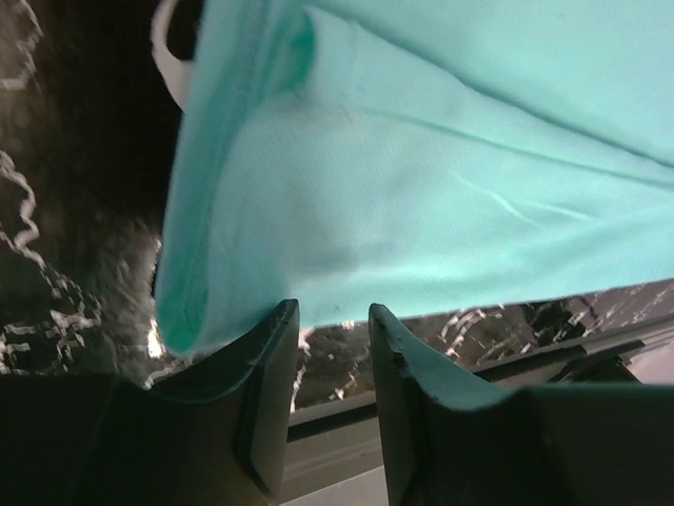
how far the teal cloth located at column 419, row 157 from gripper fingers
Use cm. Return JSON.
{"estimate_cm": 6.1}

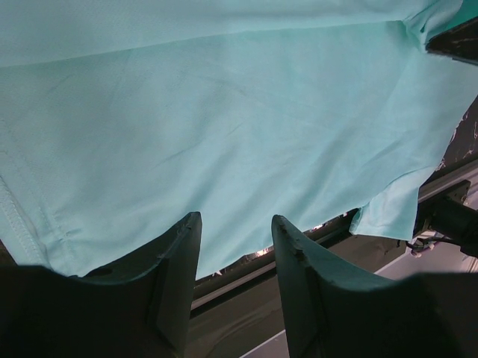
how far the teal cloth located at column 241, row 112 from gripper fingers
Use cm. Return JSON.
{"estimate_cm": 13.1}

